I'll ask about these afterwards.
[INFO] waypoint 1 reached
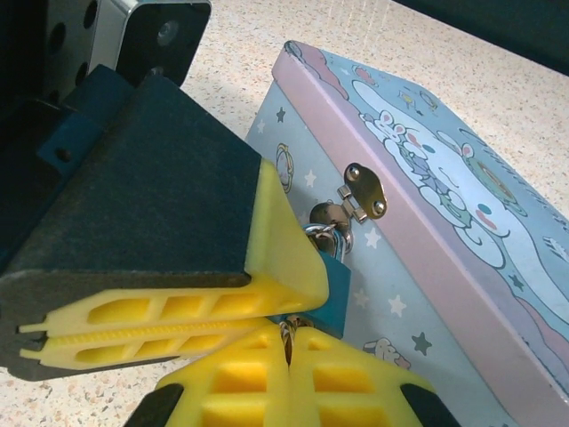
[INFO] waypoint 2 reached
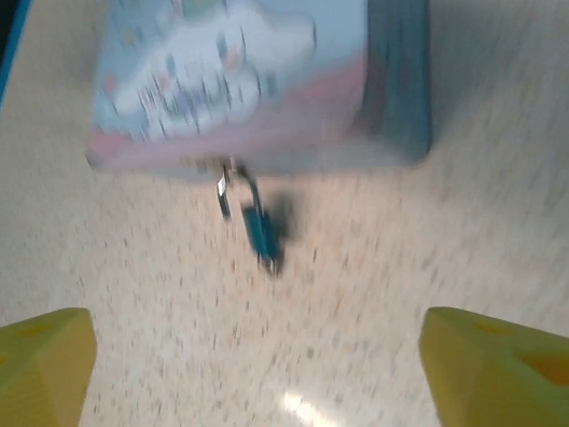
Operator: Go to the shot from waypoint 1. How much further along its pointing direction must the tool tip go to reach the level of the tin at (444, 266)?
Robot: 18 millimetres more.
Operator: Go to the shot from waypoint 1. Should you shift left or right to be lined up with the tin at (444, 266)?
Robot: Right, no doubt.
